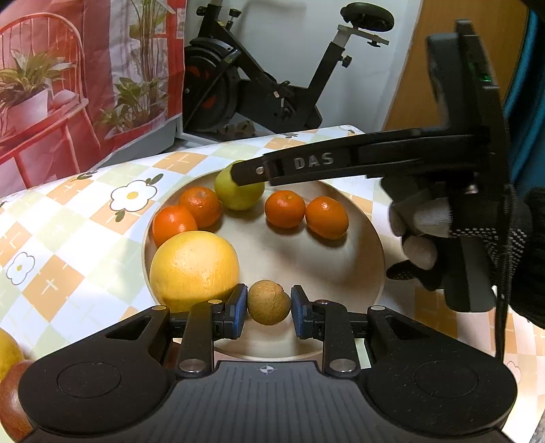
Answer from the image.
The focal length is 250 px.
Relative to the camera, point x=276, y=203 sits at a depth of 22.7 cm.
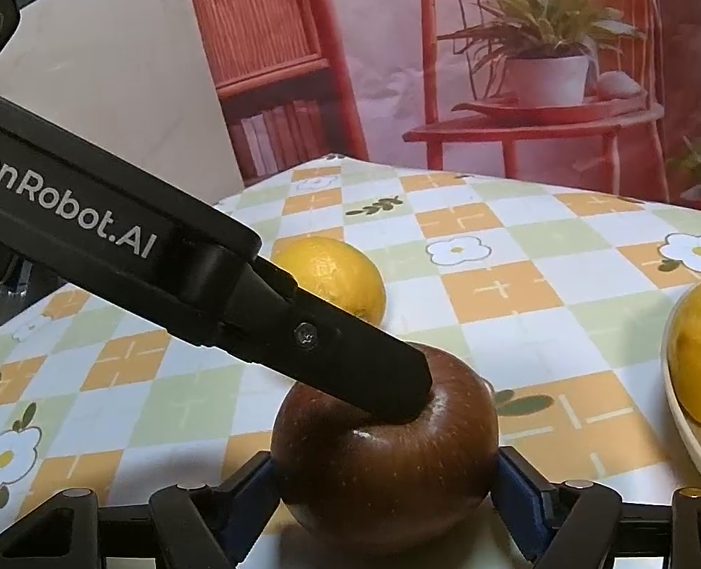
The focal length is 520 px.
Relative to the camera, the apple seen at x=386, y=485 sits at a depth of 10.8 cm.
